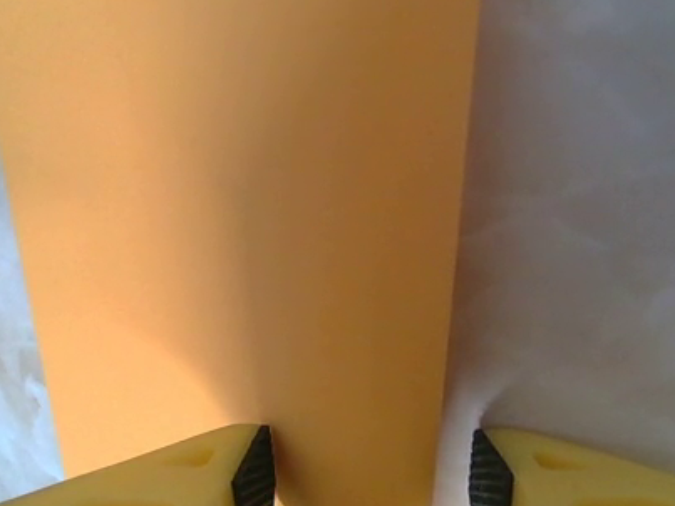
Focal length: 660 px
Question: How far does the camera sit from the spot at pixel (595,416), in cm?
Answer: It's about 8.3 centimeters away.

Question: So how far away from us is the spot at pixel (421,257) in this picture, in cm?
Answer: About 8.4 centimeters from the camera.

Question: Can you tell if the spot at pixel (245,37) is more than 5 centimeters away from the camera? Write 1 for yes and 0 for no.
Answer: 1

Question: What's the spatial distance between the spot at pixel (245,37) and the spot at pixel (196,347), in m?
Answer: Straight line: 0.053 meters.

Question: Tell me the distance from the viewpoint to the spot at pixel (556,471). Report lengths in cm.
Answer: Maybe 7.5 centimeters.

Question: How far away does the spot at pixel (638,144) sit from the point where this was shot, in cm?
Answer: It's 6.7 centimeters away.

